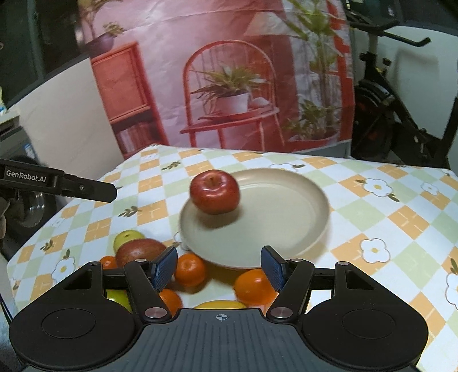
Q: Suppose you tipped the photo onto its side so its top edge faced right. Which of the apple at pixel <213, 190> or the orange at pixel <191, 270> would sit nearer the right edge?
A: The apple
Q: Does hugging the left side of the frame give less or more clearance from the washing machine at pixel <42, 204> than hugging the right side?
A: Less
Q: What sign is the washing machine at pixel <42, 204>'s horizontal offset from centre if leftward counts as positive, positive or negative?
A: Positive
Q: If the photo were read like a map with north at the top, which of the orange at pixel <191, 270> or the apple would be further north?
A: The apple
